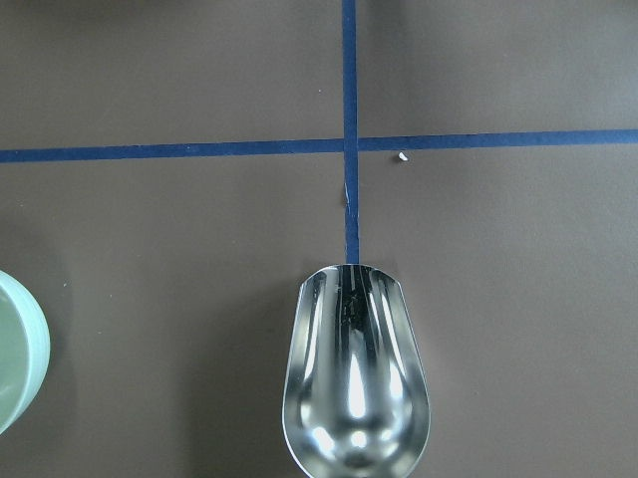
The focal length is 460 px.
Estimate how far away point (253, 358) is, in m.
0.346
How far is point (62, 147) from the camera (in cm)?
35.6
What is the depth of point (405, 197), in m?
0.341
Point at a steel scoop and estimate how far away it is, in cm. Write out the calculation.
Location: (355, 410)
Edge pixels: (287, 371), (423, 371)
Apparent size = 423 − 287 = 136 px
Actual size ≈ 9.3 cm
Distance from the camera = focal length × actual size ÷ apparent size = 460 × 9.3 ÷ 136 = 31.5 cm
